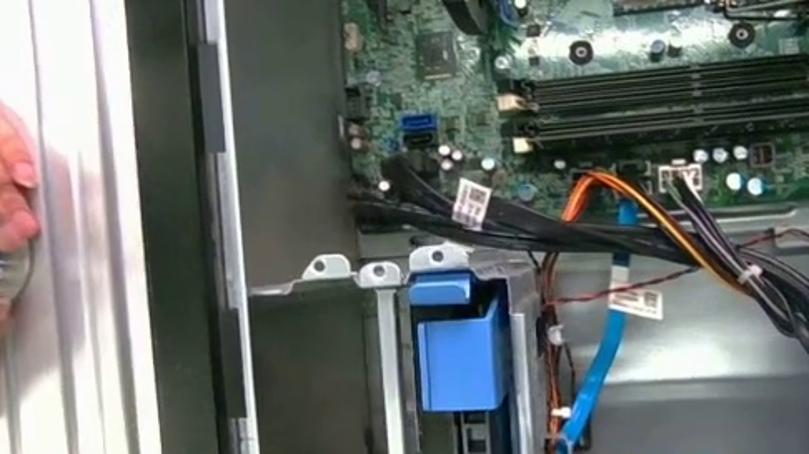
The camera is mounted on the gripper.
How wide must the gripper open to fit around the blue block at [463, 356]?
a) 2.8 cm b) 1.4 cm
a) 2.8 cm
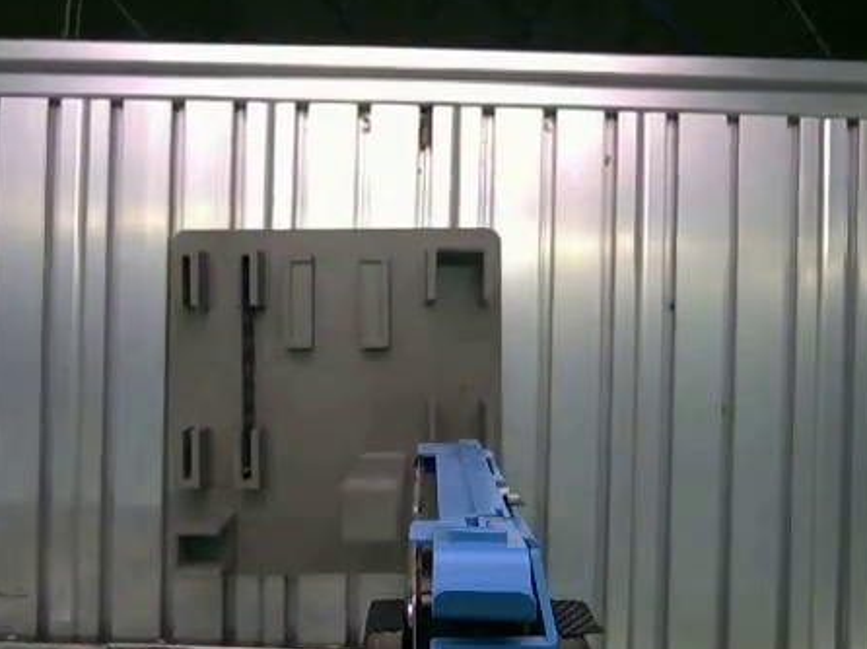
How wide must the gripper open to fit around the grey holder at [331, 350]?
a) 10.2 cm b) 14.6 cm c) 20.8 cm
c) 20.8 cm
